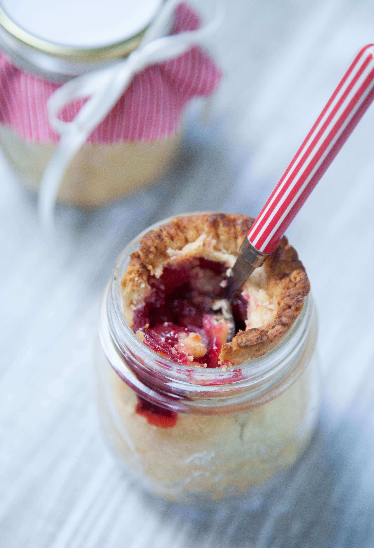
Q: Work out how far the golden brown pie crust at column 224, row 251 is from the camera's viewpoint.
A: Approximately 279 mm
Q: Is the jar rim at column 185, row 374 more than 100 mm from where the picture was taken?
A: Yep
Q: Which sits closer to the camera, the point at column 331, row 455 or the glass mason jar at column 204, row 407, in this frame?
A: The glass mason jar at column 204, row 407
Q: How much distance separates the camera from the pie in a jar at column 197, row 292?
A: Approximately 293 mm
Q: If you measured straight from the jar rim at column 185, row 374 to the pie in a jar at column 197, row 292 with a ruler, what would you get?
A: Approximately 49 mm
